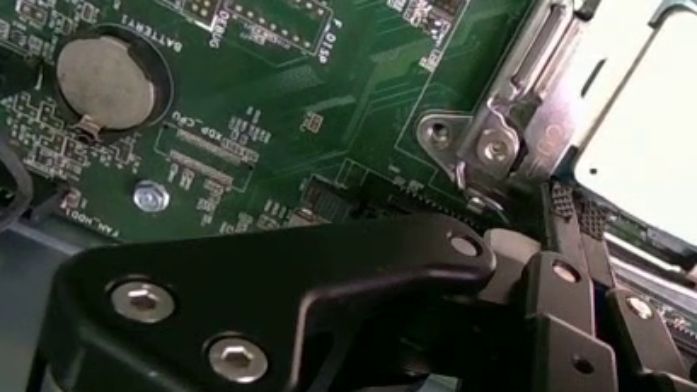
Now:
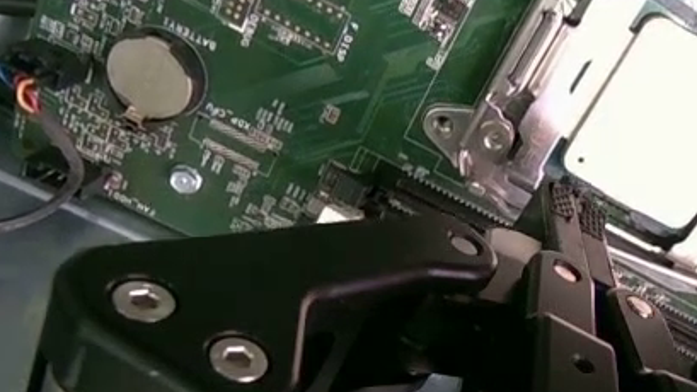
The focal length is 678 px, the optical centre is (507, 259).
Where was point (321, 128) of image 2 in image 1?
[302, 138]
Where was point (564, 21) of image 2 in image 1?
[575, 15]
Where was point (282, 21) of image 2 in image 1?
[255, 18]
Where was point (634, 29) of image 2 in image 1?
[654, 24]
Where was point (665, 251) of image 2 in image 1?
[686, 271]
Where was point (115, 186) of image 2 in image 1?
[72, 205]
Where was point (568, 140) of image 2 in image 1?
[579, 149]
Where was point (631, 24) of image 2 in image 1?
[651, 19]
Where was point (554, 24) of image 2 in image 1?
[564, 19]
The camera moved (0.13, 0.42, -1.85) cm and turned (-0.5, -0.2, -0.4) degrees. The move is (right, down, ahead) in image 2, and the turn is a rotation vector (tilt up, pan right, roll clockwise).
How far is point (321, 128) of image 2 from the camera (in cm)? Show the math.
Match in image 1: (302, 138)
Lens distortion: small
Corrected for the turn = (302, 138) rotated by (0.5, 0.2, 0.4) degrees = (305, 131)
Parallax in x = 305 - 321 = -16 px
Pixels from centre = 305 - 507 = -202 px
Depth = (focal length × move right - pixels from centre × move ahead) / parallax = (678 × 0.13 - (-202) × (-1.85)) / (-16) = (88.14 - 373.7) / (-16) = -285.56 / (-16) = 17.8 cm
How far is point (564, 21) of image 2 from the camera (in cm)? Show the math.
Match in image 1: (575, 15)
Lens distortion: small
Corrected for the turn = (575, 15) rotated by (0.5, 0.2, 0.4) degrees = (579, 9)
Parallax in x = 579 - 564 = 15 px
Pixels from centre = 579 - 507 = 72 px
Depth = (focal length × move right - pixels from centre × move ahead) / parallax = (678 × 0.13 - 72 × (-1.85)) / 15 = (88.14 - (-133.2)) / 15 = 221.34 / 15 = 14.8 cm
